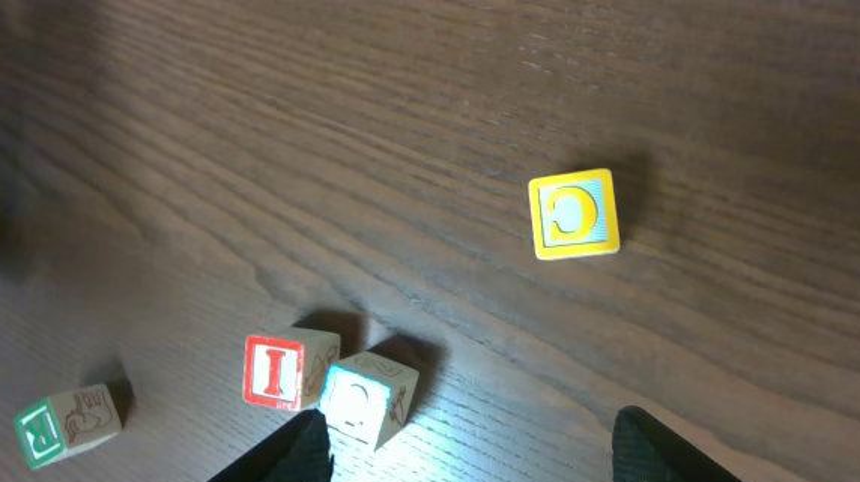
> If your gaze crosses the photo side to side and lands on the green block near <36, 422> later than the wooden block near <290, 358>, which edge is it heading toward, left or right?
Left.
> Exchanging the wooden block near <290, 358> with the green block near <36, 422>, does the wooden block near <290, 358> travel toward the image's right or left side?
Left.
